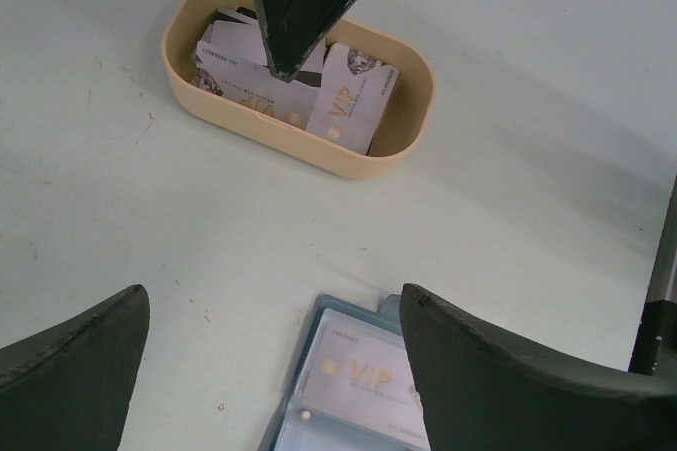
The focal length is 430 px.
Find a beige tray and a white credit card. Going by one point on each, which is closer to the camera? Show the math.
Beige tray: pixel (404, 120), depth: about 31.4 cm
White credit card: pixel (356, 385), depth: about 27.2 cm
Compare the depths: 27.2 < 31.4
Closer to the camera: white credit card
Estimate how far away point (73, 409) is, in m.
0.093
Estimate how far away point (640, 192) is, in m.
0.345
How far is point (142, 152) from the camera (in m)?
0.313
